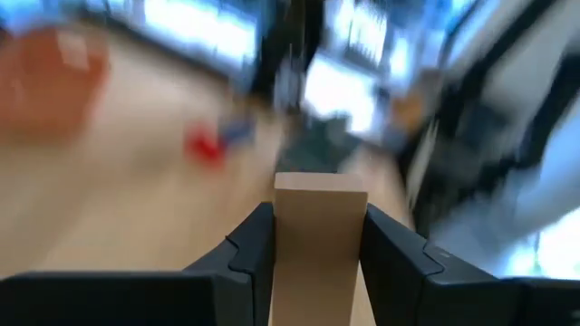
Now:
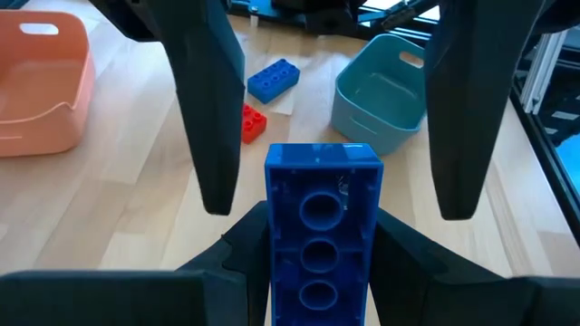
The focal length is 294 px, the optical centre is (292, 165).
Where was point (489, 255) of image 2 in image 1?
hidden
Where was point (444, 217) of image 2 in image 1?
moved
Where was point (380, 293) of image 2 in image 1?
on the gripper
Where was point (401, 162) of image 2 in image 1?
hidden
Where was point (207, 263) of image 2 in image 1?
on the gripper
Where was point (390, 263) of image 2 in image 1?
on the gripper
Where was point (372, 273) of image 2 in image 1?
on the gripper
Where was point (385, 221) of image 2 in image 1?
on the gripper
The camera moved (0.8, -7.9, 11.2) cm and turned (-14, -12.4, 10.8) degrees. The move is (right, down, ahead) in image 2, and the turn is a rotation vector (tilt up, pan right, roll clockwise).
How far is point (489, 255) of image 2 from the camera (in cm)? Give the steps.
In image 1: hidden, so can't triangulate
Depth by eye ≈ 29.5 cm
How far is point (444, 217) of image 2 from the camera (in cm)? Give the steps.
In image 1: it moved, so can't triangulate
Depth by eye ≈ 8.4 cm
